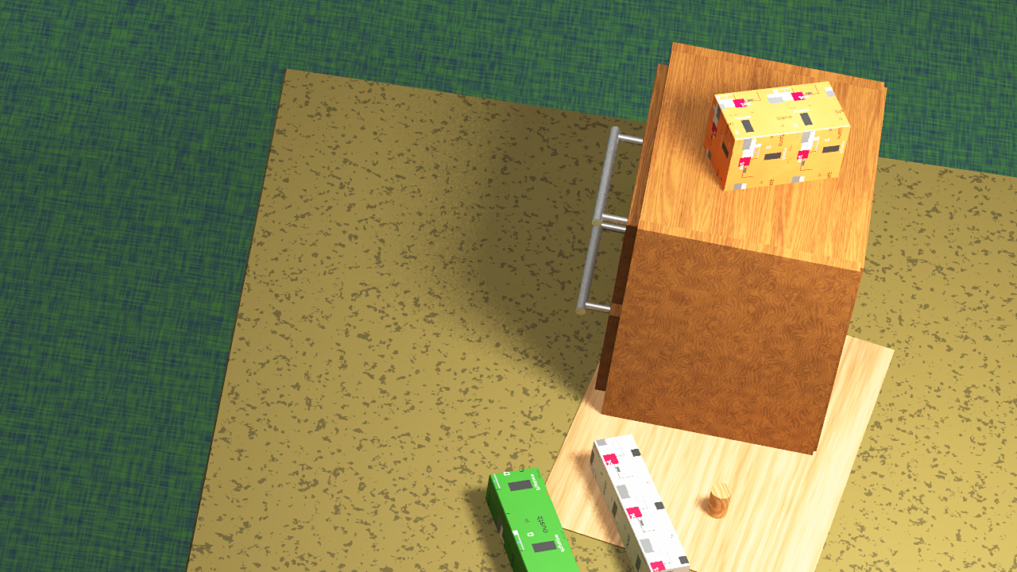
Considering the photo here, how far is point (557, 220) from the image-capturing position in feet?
14.038

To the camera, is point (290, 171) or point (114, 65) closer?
point (290, 171)

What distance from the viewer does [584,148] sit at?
4.363m

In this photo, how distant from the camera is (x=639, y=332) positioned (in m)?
3.988

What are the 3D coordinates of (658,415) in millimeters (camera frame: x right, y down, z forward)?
(156, 135, 4070)

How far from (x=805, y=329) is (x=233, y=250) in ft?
4.915

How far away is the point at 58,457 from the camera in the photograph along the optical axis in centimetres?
499.0

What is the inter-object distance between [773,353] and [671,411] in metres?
0.143

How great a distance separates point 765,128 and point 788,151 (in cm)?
3.8

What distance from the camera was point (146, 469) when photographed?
4.993 meters

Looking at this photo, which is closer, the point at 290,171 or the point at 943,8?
the point at 290,171

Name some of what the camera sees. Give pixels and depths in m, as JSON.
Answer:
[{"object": "box", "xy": [776, 136], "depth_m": 3.901}]

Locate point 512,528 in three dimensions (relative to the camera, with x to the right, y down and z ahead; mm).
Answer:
(4, 243, 3908)

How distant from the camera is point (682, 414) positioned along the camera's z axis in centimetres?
406.3

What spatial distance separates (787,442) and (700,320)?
0.191 m

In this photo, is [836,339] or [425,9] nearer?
[836,339]

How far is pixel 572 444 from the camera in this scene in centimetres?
404.7

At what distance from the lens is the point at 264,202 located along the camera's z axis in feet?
13.929
